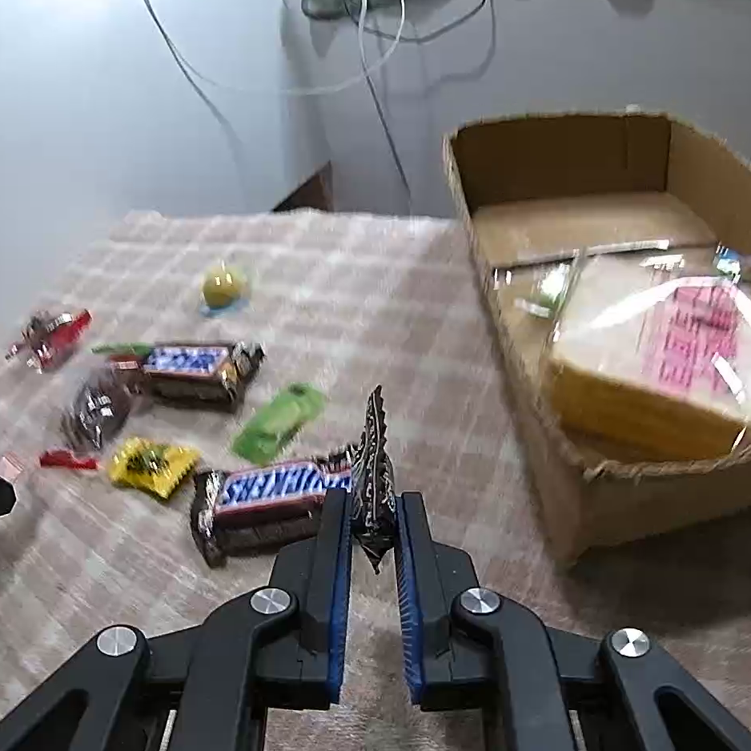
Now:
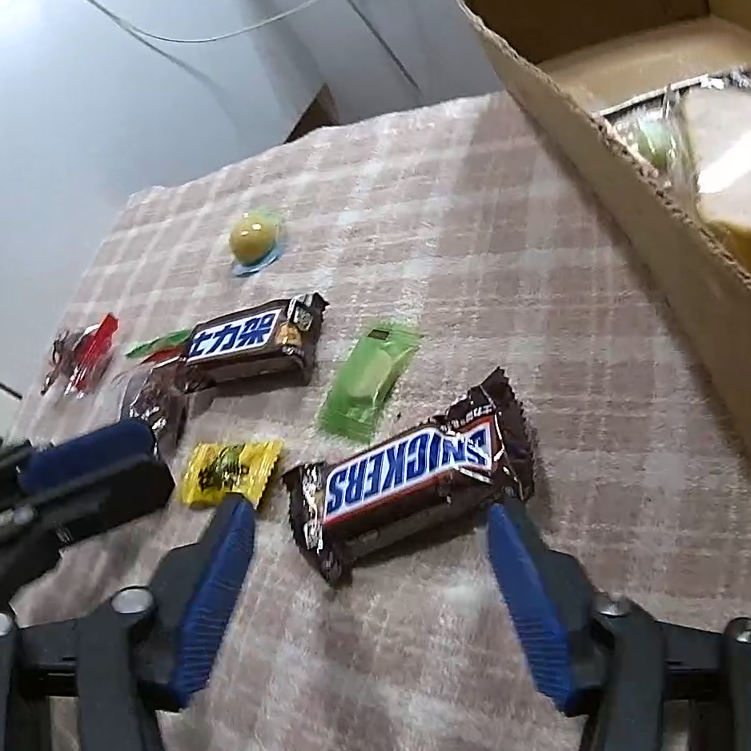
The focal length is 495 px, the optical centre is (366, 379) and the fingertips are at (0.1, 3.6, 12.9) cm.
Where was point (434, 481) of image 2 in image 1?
[303, 500]
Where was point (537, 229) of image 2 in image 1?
[443, 341]
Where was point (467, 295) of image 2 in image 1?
[372, 379]
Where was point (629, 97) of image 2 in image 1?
[555, 250]
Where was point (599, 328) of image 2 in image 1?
[463, 426]
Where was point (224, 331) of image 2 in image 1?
[179, 355]
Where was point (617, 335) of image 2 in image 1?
[476, 434]
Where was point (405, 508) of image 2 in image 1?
[278, 515]
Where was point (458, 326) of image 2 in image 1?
[357, 400]
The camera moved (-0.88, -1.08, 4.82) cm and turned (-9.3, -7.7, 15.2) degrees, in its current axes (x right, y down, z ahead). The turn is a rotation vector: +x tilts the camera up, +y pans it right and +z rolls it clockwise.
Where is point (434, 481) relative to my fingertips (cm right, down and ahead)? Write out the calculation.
Match in image 1: (303, 500)
Lens distortion: small
Without the rotation = (303, 500) rotated by (9.3, 7.7, -15.2) degrees = (392, 421)
Shift in y = 421 − 481 = -60 px
Pixels from centre = 421 − 379 = 42 px
Depth = (focal length × move down − pixels from centre × move ahead) / shift = (495 × (-1.08) − 42 × 4.82) / (-60) = (-534.6 − 202.44) / (-60) = -737.04 / (-60) = 12.3 cm
Right of the camera = (x − centre x) × depth / focal length = (434 − 366) × 12.3 / 495 = 1.7 cm
Down from the camera = (y − centre y) × depth / focal length = (481 − 379) × 12.3 / 495 = 2.5 cm
From the fingertips = (right, down, depth) − fingertips = (1.7, 2.5, 12.3) − (0.1, 3.6, 12.9) = (1.6, -1.1, -0.6) cm
Is that point where the fingertips would close? maybe
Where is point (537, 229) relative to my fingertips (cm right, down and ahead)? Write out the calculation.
Match in image 1: (443, 341)
Lens distortion: too large to triangulate
Estimated depth ≈ 17.5 cm
Right of the camera ≈ 6.5 cm
Down from the camera ≈ -5.7 cm
From the fingertips = (right, down, depth) − fingertips = (6.5, -5.7, 17.5) − (0.1, 3.6, 12.9) = (6.4, -9.3, 4.6) cm
Is that point where the fingertips would close? no
